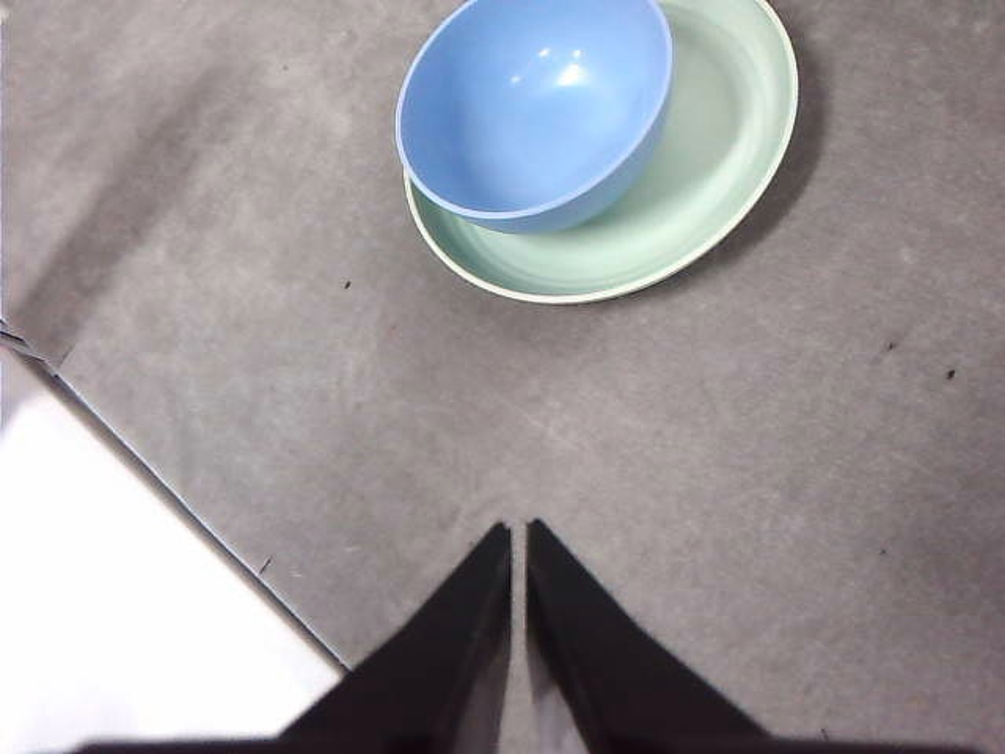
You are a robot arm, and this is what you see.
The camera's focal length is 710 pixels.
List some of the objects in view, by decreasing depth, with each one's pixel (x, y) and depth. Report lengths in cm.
blue bowl: [514, 115]; 38.2 cm
light green plate: [730, 120]; 34.5 cm

